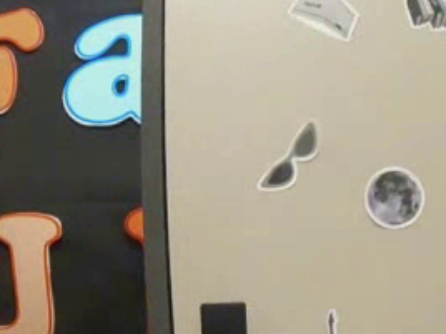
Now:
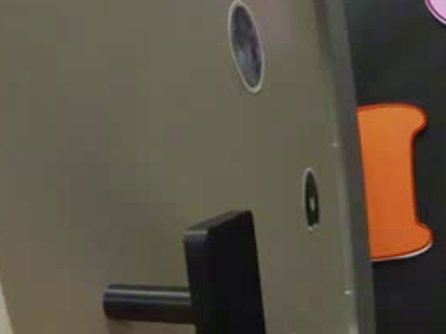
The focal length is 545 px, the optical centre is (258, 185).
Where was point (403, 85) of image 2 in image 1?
out of view
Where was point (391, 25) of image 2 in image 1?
out of view
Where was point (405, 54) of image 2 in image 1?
out of view
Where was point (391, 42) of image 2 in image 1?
out of view
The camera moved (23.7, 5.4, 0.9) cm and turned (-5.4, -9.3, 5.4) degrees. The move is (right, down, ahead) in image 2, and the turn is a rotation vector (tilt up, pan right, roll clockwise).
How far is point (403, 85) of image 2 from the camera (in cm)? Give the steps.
Match in image 1: out of view, so can't triangulate
Estimated depth ≈ 92.1 cm
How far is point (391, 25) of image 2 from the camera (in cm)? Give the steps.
Match in image 1: out of view, so can't triangulate
Estimated depth ≈ 92.1 cm
